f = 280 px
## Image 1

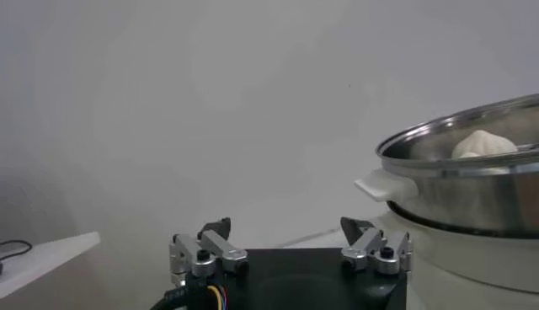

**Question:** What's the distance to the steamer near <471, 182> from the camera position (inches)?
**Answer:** 9.2

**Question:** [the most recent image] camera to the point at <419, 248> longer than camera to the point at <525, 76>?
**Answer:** no

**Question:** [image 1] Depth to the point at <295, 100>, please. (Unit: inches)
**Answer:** 25.0

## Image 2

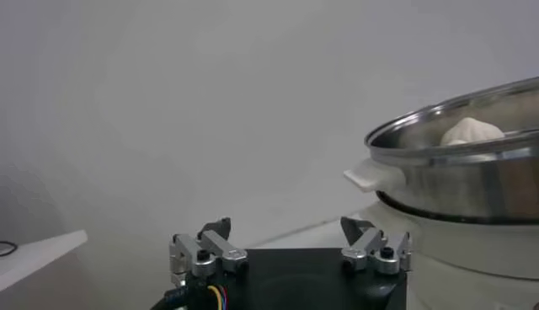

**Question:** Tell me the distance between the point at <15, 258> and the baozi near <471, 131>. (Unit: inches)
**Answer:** 28.6

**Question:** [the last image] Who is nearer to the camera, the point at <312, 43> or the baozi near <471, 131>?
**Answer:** baozi near <471, 131>

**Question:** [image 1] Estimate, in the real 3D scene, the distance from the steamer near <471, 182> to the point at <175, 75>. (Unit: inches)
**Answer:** 23.2

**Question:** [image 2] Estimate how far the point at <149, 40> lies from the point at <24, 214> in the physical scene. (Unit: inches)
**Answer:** 20.6

